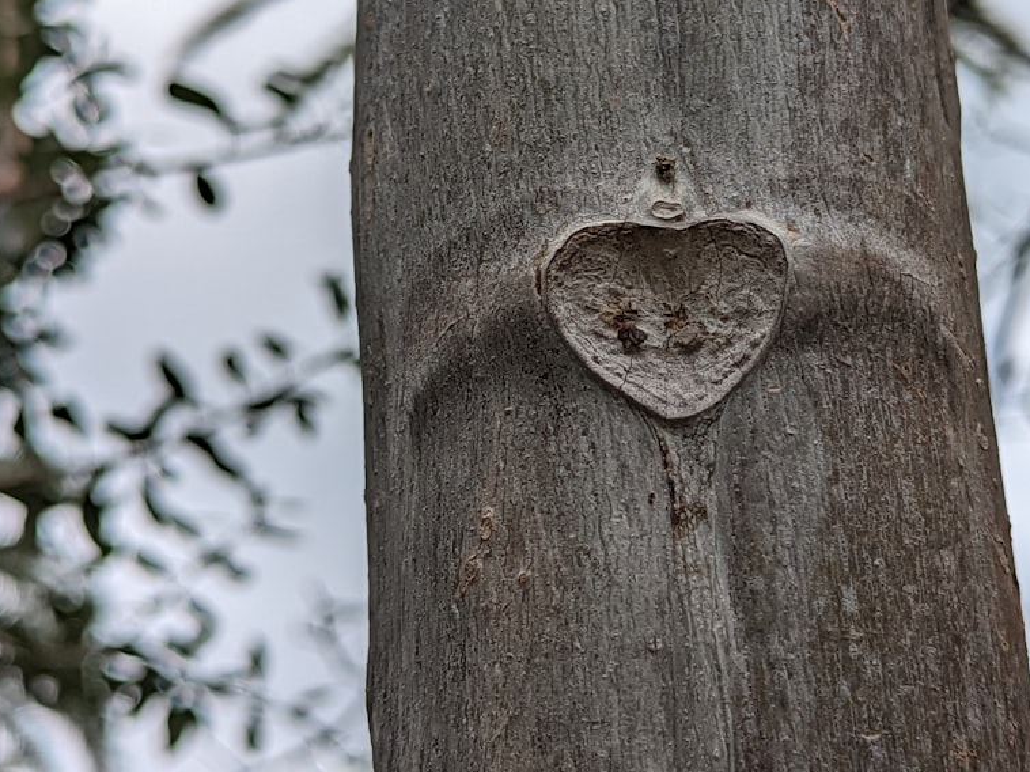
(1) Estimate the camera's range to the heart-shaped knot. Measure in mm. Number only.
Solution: 433
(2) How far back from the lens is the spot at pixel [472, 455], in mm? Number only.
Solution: 425
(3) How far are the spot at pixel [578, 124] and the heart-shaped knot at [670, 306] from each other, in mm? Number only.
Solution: 35
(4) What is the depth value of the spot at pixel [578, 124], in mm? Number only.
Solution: 438
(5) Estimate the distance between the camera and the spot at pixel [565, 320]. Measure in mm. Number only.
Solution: 425
